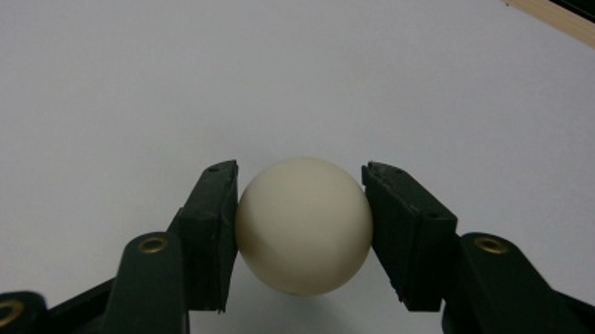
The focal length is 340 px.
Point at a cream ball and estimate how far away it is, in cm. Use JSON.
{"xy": [303, 223], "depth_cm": 8.0}
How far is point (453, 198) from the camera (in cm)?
16.8
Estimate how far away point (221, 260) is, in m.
0.074
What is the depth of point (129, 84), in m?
0.176
